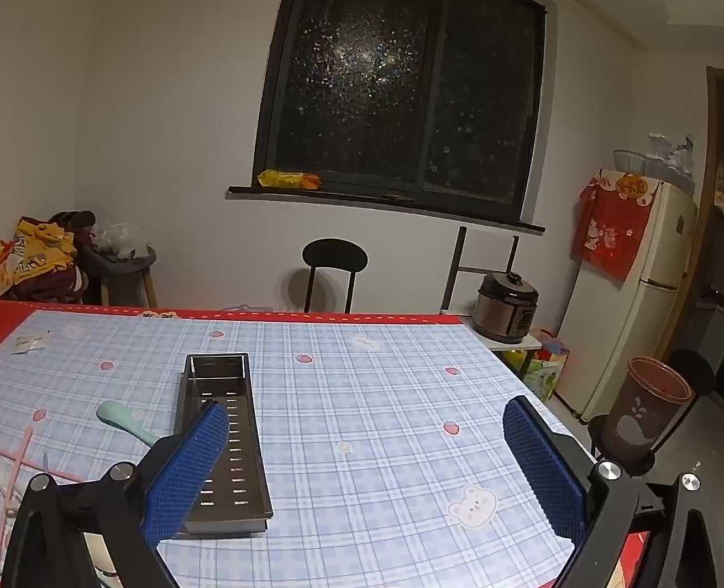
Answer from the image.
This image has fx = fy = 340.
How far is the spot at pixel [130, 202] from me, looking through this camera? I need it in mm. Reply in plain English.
Seen from the camera, the spot at pixel [130, 202] lies at a depth of 1141 mm.
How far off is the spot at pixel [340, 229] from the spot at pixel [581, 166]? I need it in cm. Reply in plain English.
The segment joining the spot at pixel [581, 166] and the spot at pixel [340, 229] has a length of 142.1 cm.
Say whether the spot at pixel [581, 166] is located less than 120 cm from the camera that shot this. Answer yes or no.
No.
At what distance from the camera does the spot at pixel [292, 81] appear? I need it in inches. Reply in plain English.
The spot at pixel [292, 81] appears at a camera distance of 48.6 in.
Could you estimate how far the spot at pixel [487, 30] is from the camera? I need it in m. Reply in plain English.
The depth of the spot at pixel [487, 30] is 1.292 m.
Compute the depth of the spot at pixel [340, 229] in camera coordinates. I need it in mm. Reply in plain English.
In camera coordinates, the spot at pixel [340, 229] has a depth of 1427 mm.
